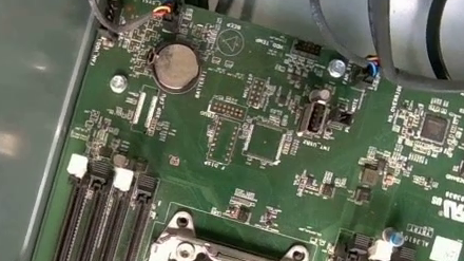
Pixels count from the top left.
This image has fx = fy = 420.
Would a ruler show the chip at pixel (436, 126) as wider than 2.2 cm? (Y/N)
N.
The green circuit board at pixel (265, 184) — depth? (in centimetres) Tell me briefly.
19.3 cm from the camera.
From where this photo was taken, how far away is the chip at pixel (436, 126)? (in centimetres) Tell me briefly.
19.2 cm from the camera.
